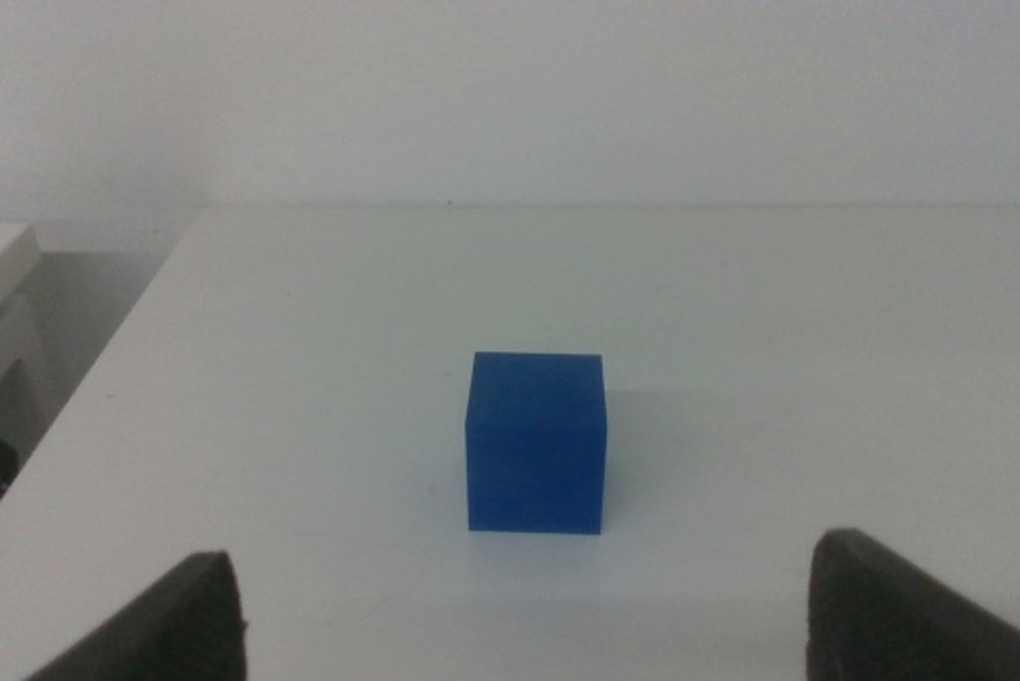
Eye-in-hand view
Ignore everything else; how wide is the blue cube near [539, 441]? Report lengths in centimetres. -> Close to 4.9 centimetres.
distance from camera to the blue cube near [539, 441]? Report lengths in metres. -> Roughly 0.328 metres.
